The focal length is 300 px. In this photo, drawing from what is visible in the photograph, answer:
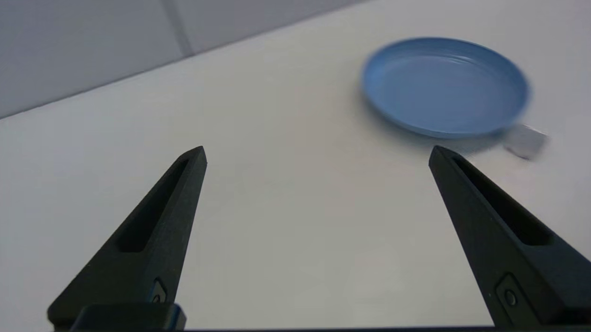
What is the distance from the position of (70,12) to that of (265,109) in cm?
30.2

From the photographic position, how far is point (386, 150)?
350mm

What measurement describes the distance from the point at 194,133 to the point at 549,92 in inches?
18.28

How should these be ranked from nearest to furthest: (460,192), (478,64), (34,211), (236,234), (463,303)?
(460,192) → (463,303) → (236,234) → (34,211) → (478,64)

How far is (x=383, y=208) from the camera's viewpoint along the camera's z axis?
303mm

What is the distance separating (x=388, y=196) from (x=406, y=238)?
0.156ft

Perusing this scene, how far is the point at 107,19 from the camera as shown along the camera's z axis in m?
0.45

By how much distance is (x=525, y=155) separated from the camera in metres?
0.32

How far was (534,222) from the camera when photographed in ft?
0.26

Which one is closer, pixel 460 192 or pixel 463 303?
pixel 460 192

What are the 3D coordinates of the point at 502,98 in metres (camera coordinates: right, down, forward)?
(0.257, -0.084, 0.372)

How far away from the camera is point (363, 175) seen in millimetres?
331

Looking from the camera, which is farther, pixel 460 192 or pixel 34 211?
pixel 34 211

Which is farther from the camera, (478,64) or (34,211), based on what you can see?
(478,64)

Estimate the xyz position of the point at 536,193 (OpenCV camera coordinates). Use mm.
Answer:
(238, 27, 294)

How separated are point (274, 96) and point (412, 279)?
0.30 metres

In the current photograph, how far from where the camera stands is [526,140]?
320 millimetres

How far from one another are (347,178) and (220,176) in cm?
14.4

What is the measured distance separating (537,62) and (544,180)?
223 millimetres

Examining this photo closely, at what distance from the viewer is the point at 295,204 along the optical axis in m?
0.32

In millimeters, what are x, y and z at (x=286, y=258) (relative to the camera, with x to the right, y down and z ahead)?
(-8, 86, 281)

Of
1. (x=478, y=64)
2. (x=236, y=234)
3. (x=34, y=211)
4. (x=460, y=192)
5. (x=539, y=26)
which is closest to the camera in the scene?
(x=460, y=192)

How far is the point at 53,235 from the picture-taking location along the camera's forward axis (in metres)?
0.33
